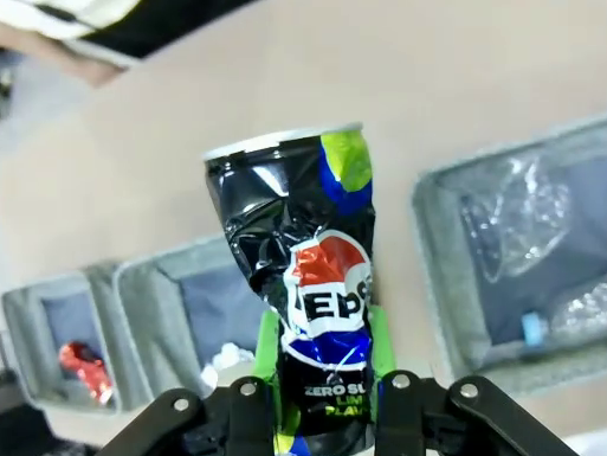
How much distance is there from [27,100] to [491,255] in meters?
2.596

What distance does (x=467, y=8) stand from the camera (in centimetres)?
40.7

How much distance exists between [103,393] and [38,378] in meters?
0.213

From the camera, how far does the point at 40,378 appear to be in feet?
2.227

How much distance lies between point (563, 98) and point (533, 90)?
0.034 m

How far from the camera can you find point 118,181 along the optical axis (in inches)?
23.96

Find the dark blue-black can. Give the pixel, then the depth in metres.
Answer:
(301,288), 0.113 metres

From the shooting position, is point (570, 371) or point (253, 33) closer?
point (570, 371)

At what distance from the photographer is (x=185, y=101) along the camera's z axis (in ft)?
1.816

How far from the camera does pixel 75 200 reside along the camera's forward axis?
0.652m

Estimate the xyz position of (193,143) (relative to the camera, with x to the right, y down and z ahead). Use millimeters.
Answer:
(-144, -110, 551)

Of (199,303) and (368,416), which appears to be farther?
(199,303)

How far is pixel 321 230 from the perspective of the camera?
11.0 centimetres

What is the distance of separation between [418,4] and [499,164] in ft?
0.670

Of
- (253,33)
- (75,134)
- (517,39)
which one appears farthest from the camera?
(75,134)

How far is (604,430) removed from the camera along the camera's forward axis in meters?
0.371

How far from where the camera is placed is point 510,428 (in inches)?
3.38

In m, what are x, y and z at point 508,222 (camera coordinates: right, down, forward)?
(0.193, -0.006, 0.381)
